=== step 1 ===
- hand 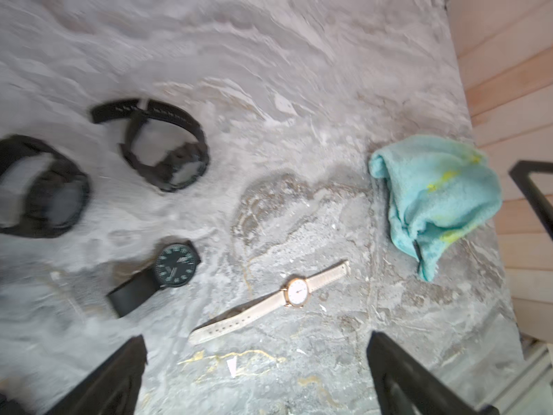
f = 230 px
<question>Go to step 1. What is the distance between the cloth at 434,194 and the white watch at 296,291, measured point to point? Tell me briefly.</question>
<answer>21.8 cm or so.</answer>
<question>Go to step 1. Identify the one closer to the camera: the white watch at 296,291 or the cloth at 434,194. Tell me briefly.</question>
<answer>The white watch is nearer the lens.</answer>
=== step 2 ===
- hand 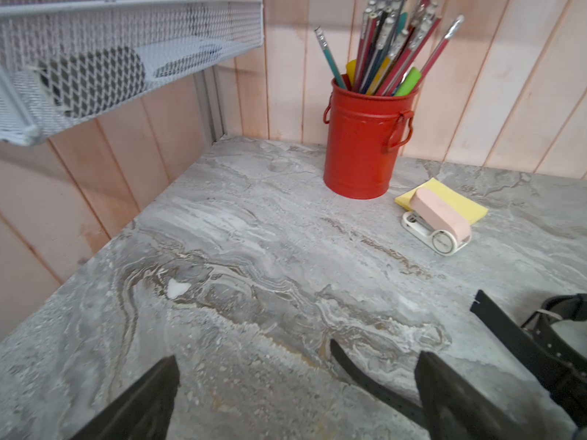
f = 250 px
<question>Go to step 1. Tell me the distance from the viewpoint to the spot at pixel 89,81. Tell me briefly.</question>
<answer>The depth is 20.7 cm.</answer>
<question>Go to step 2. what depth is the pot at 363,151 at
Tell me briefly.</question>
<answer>Depth: 27.0 cm.</answer>
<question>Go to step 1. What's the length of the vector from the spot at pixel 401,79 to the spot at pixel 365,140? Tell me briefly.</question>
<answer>My estimate is 13.9 cm.</answer>
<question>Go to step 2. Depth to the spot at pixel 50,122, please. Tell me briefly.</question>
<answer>12.8 cm from the camera.</answer>
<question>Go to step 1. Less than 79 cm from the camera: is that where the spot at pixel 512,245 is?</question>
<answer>Yes.</answer>
